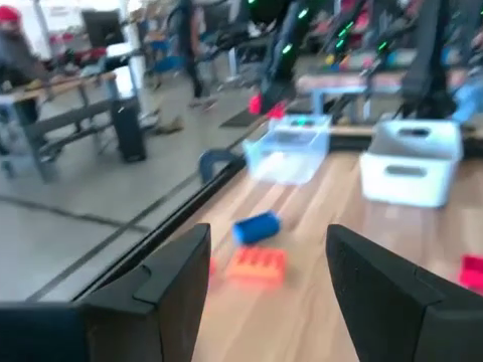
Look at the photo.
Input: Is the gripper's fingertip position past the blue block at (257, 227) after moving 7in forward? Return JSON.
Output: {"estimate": false}
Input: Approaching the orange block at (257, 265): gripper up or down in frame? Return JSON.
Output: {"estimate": "down"}
